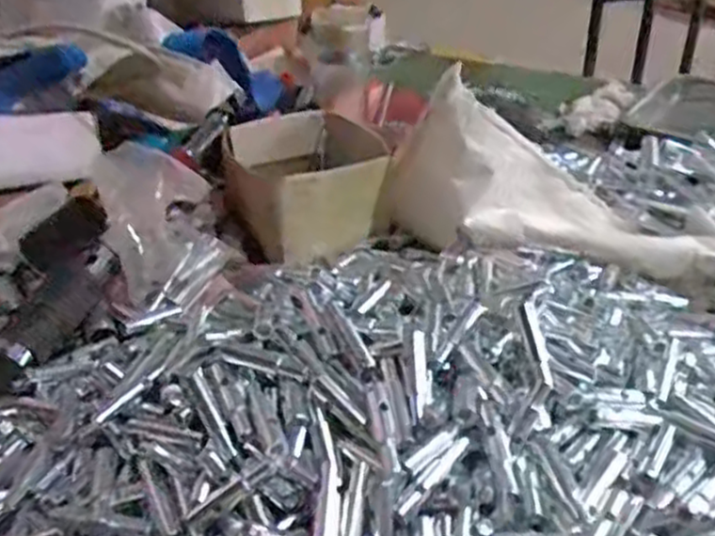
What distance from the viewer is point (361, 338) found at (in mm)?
430

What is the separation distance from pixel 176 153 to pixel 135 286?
24.0 cm

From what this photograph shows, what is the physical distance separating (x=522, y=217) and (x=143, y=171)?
326 millimetres

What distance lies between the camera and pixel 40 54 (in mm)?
709

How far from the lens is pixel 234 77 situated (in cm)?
81.4

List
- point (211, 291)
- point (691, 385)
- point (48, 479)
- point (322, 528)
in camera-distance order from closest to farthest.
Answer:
point (322, 528), point (48, 479), point (691, 385), point (211, 291)

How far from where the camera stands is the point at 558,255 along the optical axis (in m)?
0.617

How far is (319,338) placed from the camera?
16.86 inches

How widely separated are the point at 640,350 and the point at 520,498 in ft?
0.538

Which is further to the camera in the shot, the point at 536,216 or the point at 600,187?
the point at 600,187

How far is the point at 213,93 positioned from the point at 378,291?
384mm

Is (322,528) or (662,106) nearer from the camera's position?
(322,528)

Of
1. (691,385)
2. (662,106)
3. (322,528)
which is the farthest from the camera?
(662,106)

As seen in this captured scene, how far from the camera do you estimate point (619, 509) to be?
0.380 m

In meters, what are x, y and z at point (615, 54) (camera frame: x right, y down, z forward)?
(0.782, -0.648, 2.278)

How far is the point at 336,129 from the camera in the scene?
86.2 centimetres

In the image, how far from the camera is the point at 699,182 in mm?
741

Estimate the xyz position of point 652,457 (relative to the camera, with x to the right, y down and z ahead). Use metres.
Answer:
(0.164, 0.105, 0.417)

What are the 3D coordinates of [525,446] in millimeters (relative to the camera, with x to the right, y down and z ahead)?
(89, 95, 399)

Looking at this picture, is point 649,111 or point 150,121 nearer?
point 150,121

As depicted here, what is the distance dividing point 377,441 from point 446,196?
1.429ft

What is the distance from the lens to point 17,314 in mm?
581

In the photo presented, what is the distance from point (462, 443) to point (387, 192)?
39.1 cm
